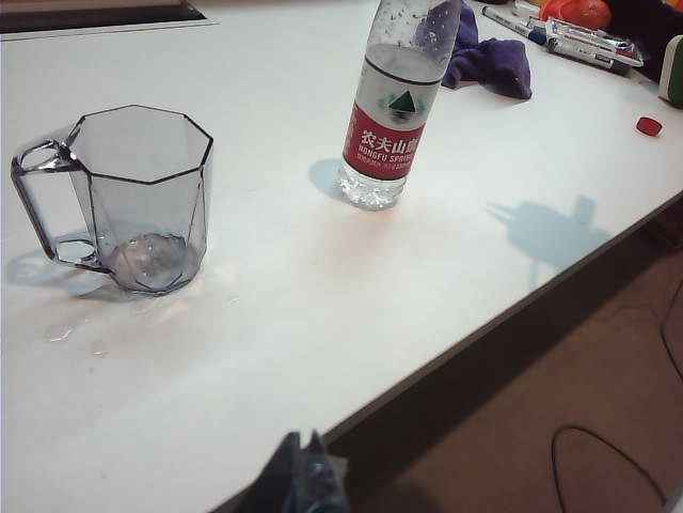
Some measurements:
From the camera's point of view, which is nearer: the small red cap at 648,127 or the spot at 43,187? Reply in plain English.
It's the spot at 43,187.
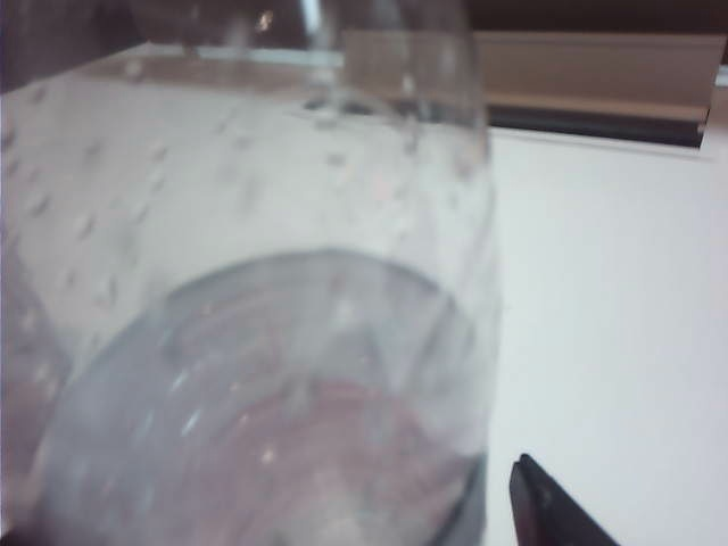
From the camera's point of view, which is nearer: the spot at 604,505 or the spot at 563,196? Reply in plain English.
It's the spot at 604,505.
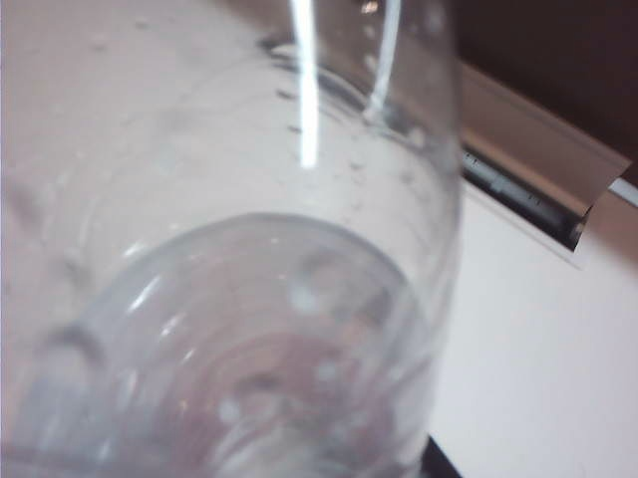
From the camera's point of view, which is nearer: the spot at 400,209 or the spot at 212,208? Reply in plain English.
It's the spot at 212,208.
